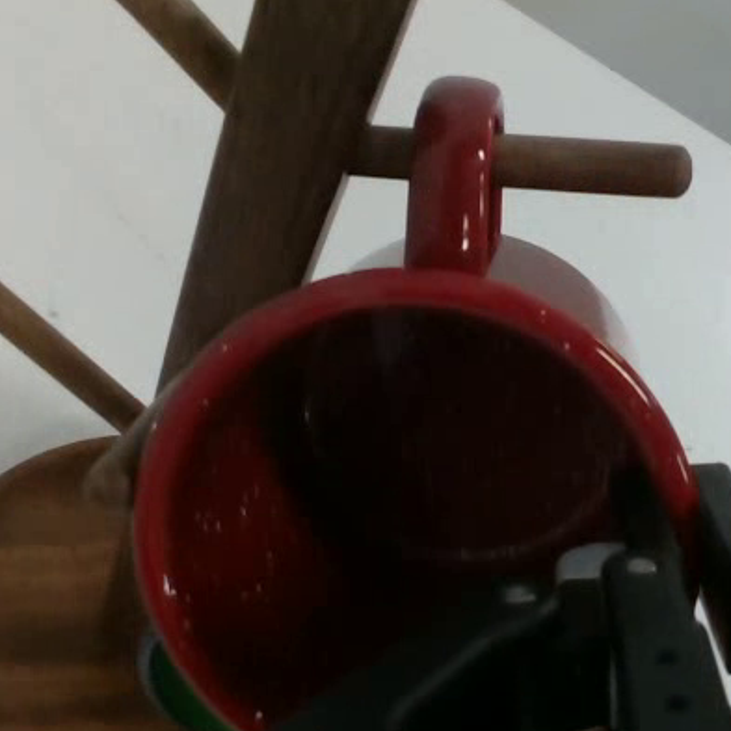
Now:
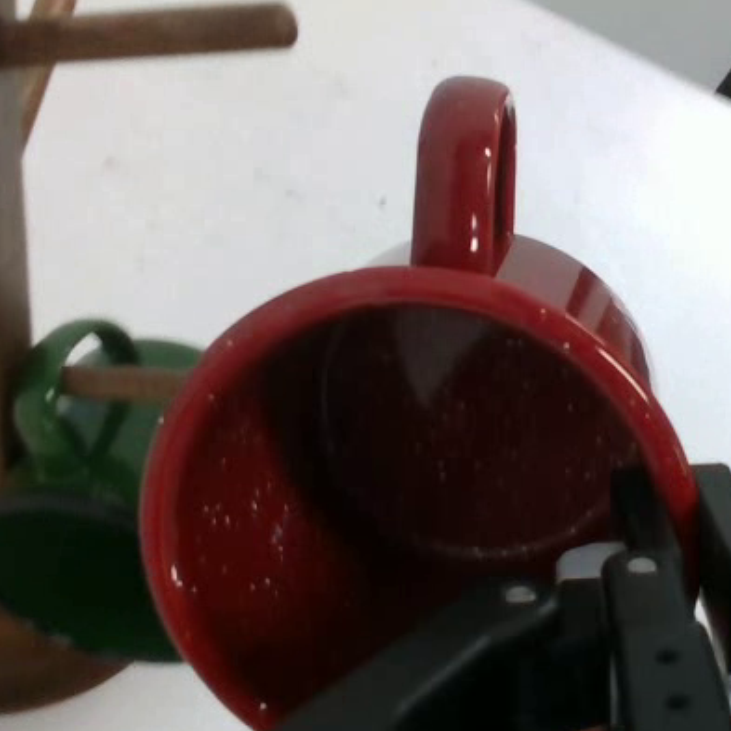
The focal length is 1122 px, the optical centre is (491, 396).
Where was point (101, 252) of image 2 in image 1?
hidden
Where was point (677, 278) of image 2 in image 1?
out of view
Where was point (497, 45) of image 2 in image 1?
hidden
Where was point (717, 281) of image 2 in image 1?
out of view
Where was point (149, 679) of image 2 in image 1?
out of view
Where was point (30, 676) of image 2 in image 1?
out of view
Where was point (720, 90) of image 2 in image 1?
out of view
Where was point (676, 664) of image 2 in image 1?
on the gripper
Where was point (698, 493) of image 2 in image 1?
on the gripper
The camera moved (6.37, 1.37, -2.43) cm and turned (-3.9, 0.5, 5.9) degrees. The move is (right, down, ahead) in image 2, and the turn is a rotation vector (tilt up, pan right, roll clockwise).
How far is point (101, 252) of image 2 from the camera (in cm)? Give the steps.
Same point in image 1: hidden, so can't triangulate
Estimated depth ≈ 52.4 cm
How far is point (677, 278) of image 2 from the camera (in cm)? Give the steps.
Same point in image 1: out of view, so can't triangulate
Estimated depth ≈ 64.7 cm
